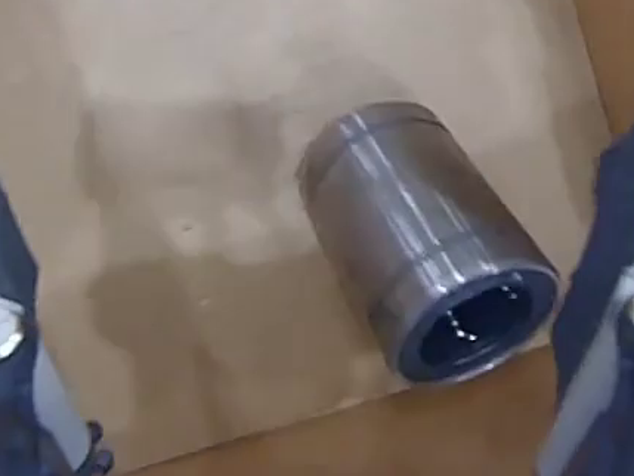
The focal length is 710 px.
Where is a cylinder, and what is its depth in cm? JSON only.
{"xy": [439, 268], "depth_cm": 18.0}
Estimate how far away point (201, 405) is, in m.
0.259
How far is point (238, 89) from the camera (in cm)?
24.6
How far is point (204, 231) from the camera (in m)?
0.252
